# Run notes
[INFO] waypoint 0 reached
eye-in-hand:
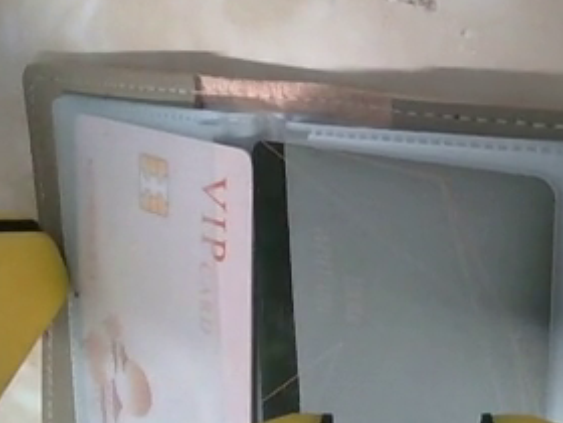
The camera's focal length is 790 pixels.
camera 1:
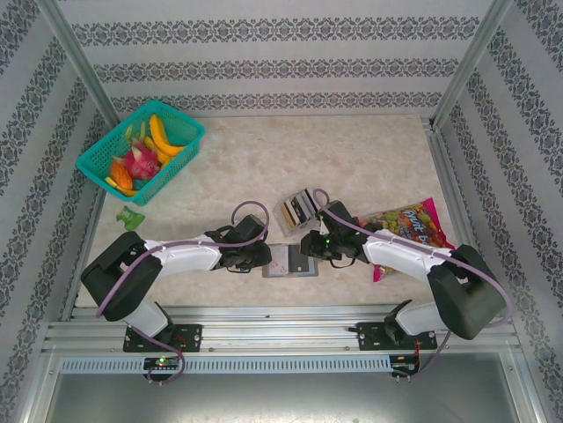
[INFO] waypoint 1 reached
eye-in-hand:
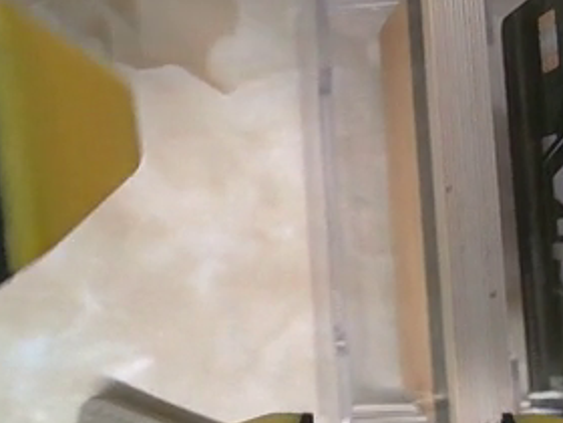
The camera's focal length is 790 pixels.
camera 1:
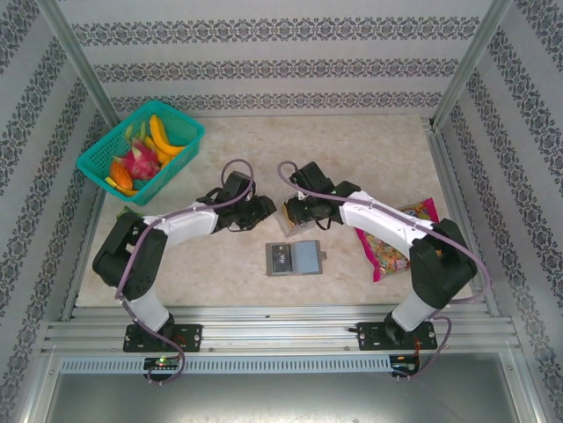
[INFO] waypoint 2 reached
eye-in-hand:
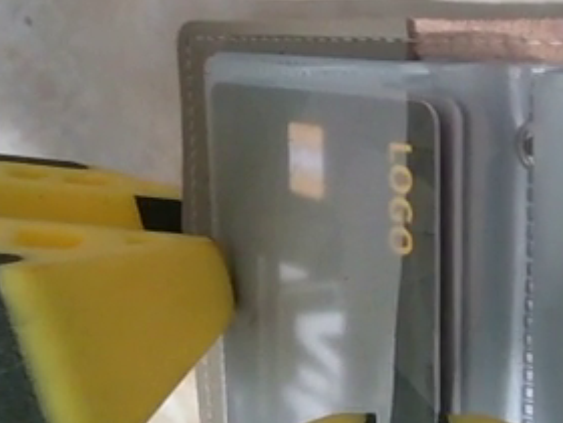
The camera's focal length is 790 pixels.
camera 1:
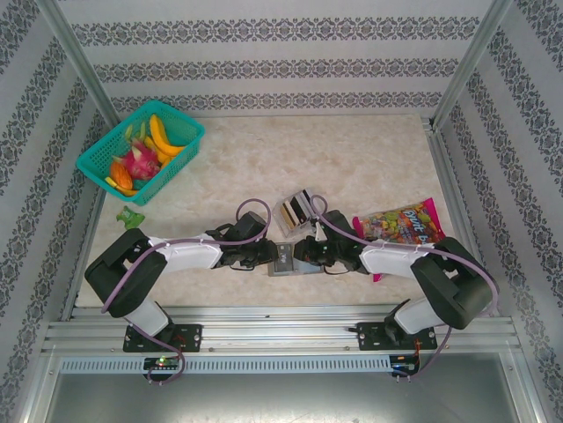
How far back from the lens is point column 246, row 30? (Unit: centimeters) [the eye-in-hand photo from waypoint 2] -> 15.1
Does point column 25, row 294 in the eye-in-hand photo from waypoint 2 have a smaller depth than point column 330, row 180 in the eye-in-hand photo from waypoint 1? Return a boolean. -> True
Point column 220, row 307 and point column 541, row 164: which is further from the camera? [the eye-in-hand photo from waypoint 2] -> point column 220, row 307
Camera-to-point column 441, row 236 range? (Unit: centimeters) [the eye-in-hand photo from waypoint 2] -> 10.6
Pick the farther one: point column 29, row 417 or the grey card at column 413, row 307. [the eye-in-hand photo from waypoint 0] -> point column 29, row 417
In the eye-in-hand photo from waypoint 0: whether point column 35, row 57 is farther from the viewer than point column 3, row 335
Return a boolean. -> True
